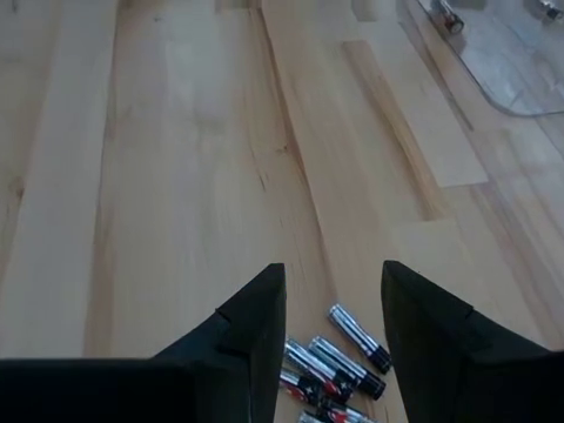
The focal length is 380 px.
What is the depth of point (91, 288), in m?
0.213
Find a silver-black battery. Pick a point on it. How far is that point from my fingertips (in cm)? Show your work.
Where the fingertips would meet: pixel (327, 277), depth ≈ 10.9 cm
Silver-black battery: pixel (371, 348), depth ≈ 20.1 cm
Ahead = object depth − fingertip depth = 20.1 − 10.9 = 9.2 cm
Right of the fingertips ≈ 3.3 cm
Down from the fingertips ≈ 5.3 cm
Straight-line distance = √(ahead² + right² + down²) = √(9.2² + 3.3² + 5.3²) = 11.1 cm
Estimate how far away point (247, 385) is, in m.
0.061
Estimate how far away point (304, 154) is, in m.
0.278
